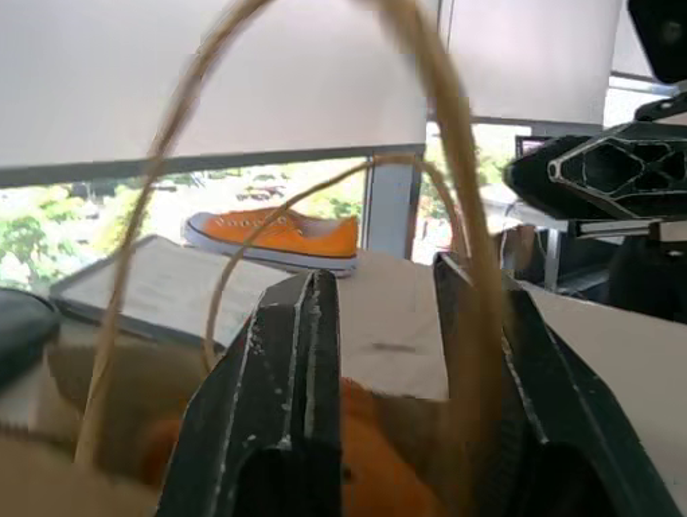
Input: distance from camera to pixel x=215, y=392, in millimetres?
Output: about 66 millimetres
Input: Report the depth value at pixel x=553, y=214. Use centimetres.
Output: about 14.7 centimetres
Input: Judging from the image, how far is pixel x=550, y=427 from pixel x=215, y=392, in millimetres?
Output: about 40 millimetres
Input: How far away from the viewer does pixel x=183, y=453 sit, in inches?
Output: about 2.4 inches
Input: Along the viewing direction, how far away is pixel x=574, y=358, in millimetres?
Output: about 71 millimetres
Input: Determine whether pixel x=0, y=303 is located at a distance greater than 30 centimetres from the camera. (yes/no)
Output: yes
